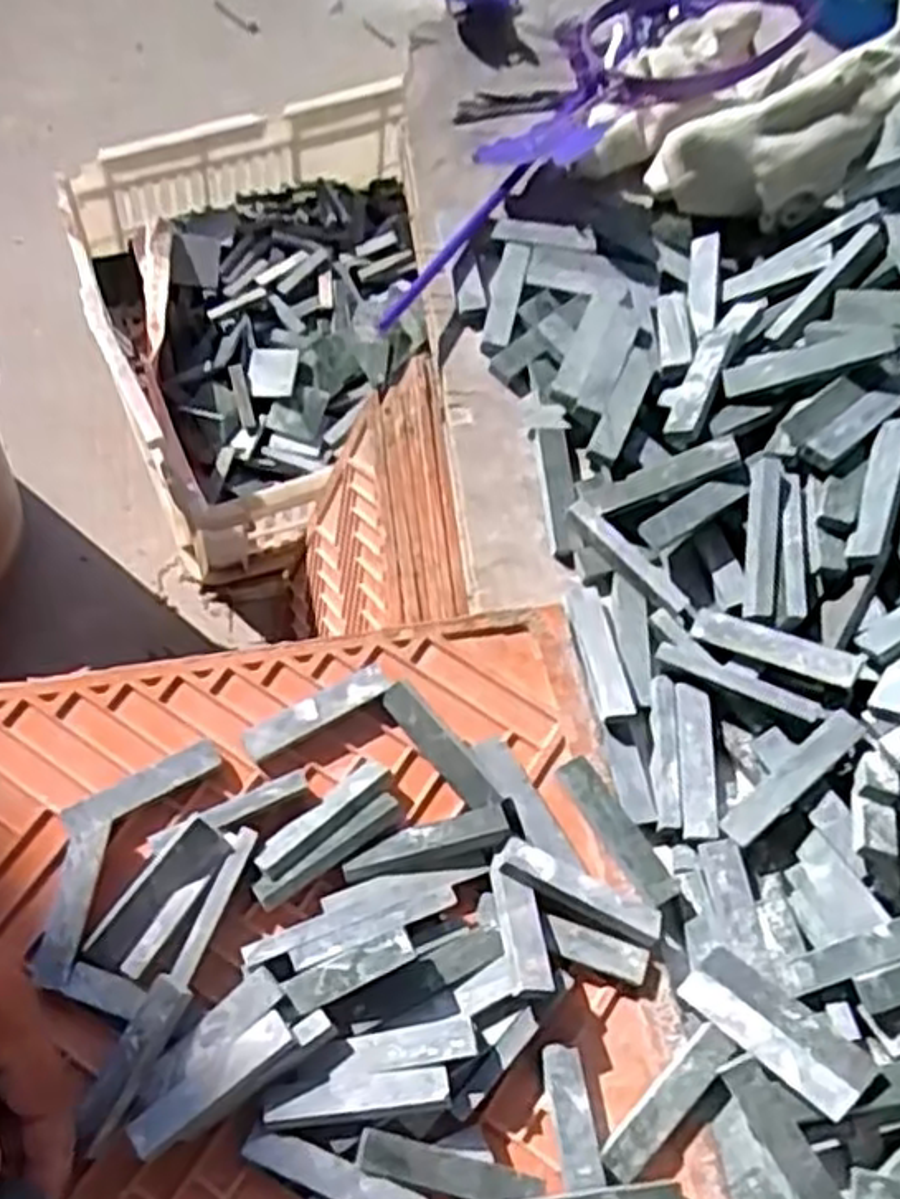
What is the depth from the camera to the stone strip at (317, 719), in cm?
39.9
